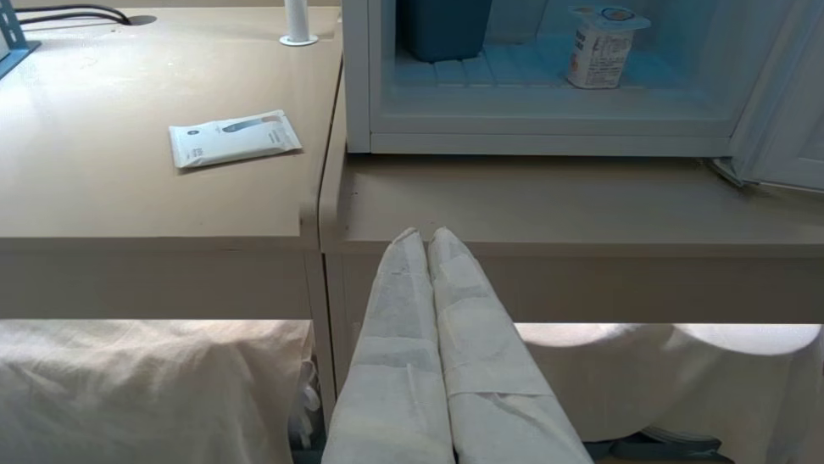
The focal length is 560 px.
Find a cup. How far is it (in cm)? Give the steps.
Location: (603, 44)
Opposite edges: (606, 88), (610, 7)
Span in pixels = √((610 − 606)² + (88 − 7)²) = 81 px
Physical span ≈ 7.3 cm
Depth = focal length × physical span ÷ span in pixels = 560 × 7.3 ÷ 81 = 50.5 cm
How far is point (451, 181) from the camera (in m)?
0.511
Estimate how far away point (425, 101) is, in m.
0.519
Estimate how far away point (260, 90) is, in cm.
67.3
